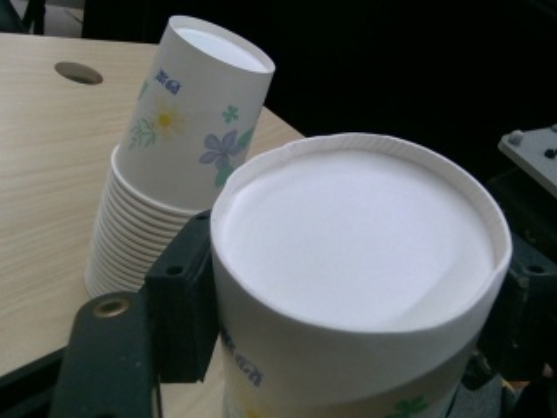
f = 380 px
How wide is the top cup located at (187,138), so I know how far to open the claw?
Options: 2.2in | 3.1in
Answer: 2.2in
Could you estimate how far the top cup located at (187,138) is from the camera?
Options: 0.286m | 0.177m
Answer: 0.177m
